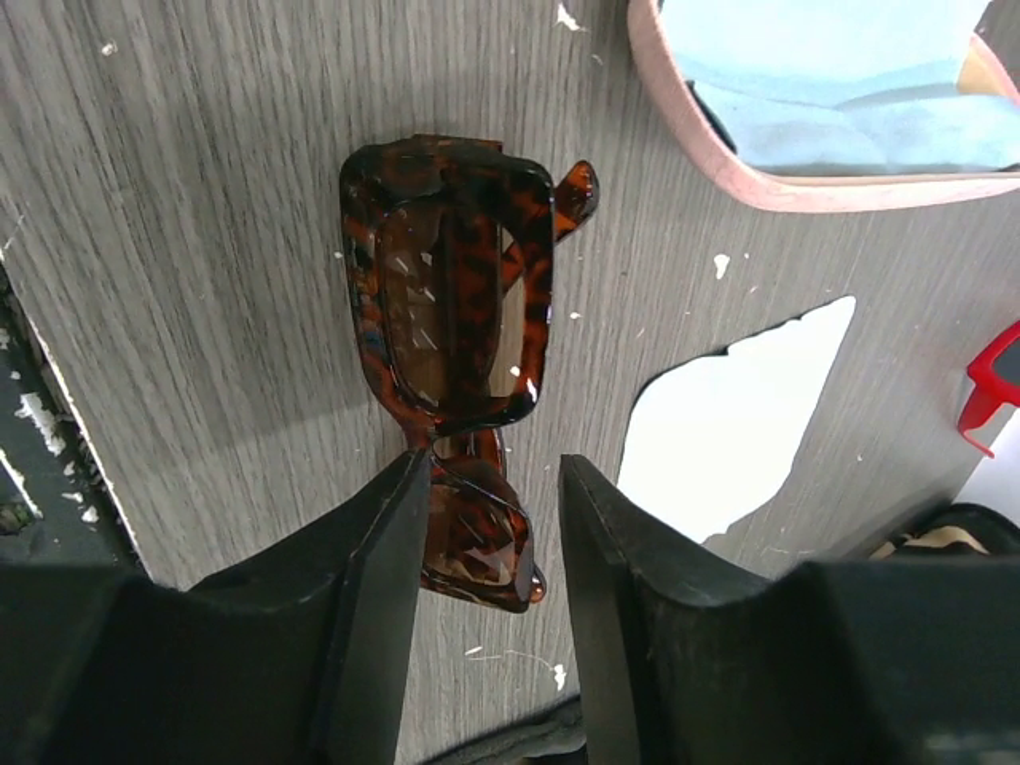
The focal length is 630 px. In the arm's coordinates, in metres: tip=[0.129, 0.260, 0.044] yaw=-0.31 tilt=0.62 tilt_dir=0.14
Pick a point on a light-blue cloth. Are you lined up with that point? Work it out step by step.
Light-blue cloth: at (819, 86)
Spot straight below the gripper: (462, 432)
Gap right in the image: about 0.114 m
Gap up in the image: about 0.071 m
Image right, in the arm's axes = (cos(yaw), sin(yaw)) = (cos(-0.31), sin(-0.31)) = (0.952, -0.305)
Image up, in the arm's axes = (-sin(yaw), cos(yaw)) = (0.305, 0.952)
Move = gap right * image right + gap up * image up = 0.114 * (0.952, -0.305) + 0.071 * (0.305, 0.952) = (0.130, 0.033) m
Goal = tip + move = (0.129, 0.260) + (0.130, 0.033) = (0.259, 0.293) m
Distance to move = sqrt(0.130^2 + 0.033^2) = 0.134 m
Lined up (within 0.02 m)? 0.134 >= 0.02, so no
